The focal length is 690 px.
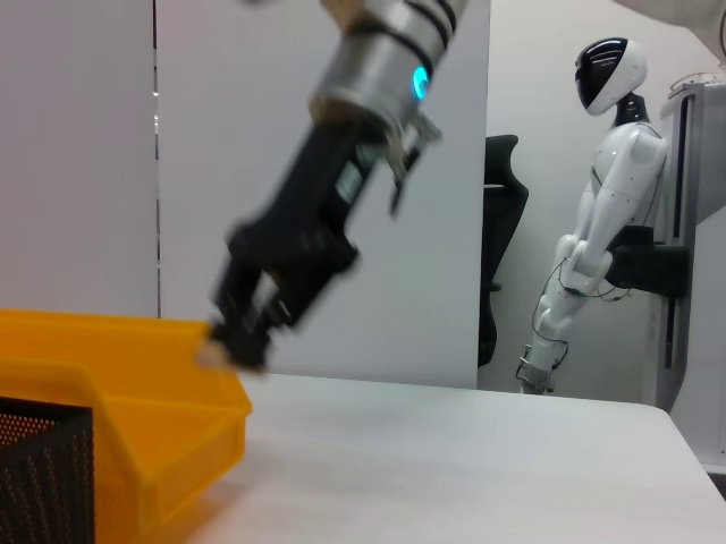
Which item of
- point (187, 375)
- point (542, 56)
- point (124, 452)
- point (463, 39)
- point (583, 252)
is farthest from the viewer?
point (542, 56)

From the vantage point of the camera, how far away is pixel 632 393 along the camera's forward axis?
88.58 inches

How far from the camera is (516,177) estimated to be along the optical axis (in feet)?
7.529

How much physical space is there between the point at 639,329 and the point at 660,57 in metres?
0.854

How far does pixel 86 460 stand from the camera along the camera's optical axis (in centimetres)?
33.2

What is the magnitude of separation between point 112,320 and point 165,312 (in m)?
0.355

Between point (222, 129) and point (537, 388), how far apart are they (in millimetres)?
1289

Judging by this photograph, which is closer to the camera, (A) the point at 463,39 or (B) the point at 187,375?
(B) the point at 187,375

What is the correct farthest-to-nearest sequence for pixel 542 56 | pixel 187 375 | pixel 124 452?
pixel 542 56
pixel 187 375
pixel 124 452

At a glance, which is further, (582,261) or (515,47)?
(515,47)

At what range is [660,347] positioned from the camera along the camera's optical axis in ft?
5.761

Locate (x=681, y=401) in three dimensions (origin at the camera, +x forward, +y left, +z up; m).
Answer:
(1.689, -0.786, -0.308)

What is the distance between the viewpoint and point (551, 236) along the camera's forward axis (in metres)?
2.300

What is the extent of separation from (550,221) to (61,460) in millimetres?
2143

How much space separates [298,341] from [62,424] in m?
0.526

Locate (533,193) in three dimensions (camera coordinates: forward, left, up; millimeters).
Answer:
(2293, -587, 271)

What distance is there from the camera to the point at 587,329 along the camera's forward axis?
7.405 ft

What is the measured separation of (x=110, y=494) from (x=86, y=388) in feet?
0.193

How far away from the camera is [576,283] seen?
175.1cm

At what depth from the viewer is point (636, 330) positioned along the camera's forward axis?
222.6 cm

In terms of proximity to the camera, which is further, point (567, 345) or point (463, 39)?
point (567, 345)

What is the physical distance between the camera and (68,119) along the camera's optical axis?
27.36 inches

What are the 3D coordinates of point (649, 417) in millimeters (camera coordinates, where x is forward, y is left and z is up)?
(689, -289, -141)
